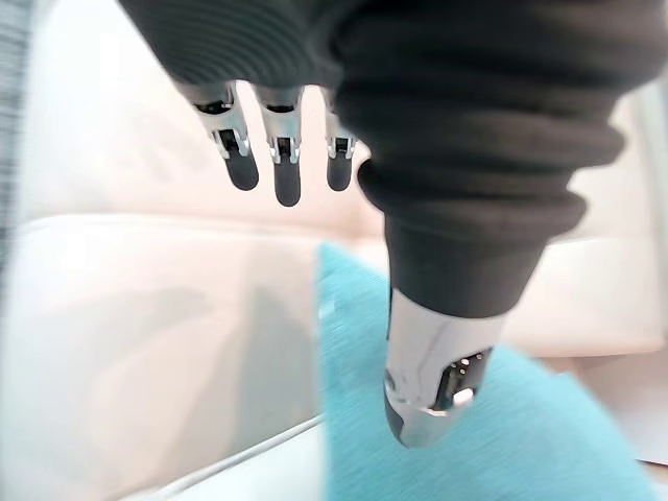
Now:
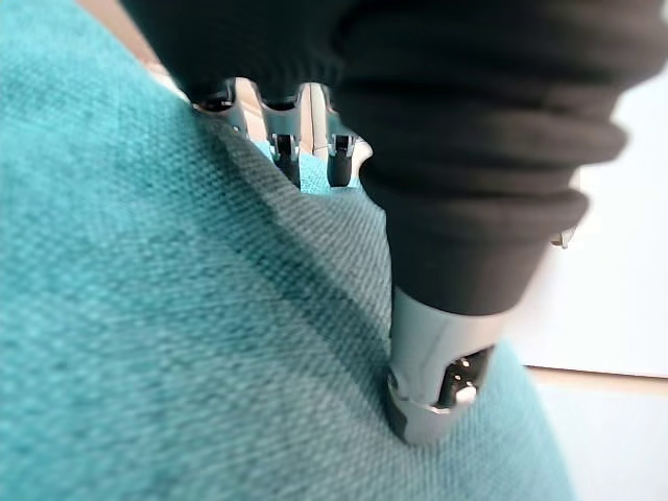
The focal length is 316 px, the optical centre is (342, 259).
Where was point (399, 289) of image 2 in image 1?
on the gripper
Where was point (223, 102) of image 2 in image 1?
on the gripper
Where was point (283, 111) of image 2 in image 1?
on the gripper
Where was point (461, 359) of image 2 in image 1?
on the gripper
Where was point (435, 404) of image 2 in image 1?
on the gripper
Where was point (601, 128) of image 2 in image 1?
on the gripper
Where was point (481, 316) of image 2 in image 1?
on the gripper
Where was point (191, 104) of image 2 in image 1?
on the gripper
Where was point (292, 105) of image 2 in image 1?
on the gripper
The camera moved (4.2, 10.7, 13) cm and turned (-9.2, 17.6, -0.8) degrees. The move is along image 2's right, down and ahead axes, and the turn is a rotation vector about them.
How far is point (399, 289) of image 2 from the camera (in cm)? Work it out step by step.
Same point in image 1: it moves with the camera, so can't triangulate
Depth: about 7.4 cm
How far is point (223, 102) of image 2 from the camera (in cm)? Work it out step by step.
Same point in image 1: it moves with the camera, so can't triangulate
Depth: about 10.6 cm
